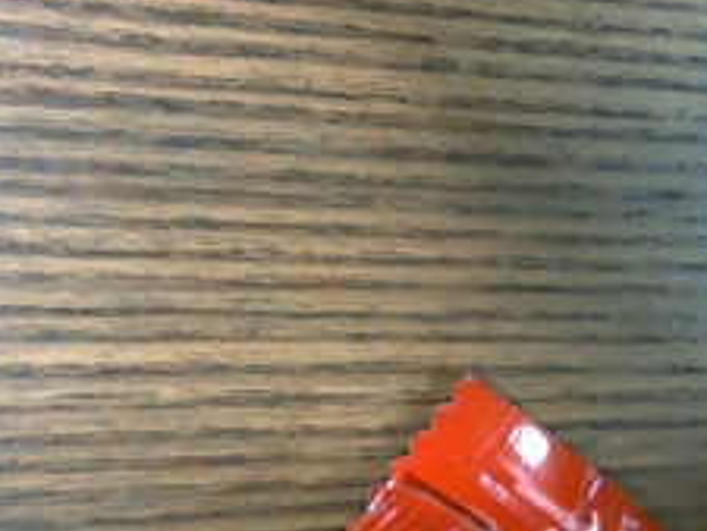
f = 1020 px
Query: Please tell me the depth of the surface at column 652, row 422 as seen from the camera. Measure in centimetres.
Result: 10 cm
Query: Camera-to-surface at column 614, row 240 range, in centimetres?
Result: 9 cm
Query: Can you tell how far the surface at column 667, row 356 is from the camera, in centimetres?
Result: 10 cm
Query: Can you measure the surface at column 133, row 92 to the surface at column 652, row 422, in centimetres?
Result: 6 cm
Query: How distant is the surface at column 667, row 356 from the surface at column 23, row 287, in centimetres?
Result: 6 cm
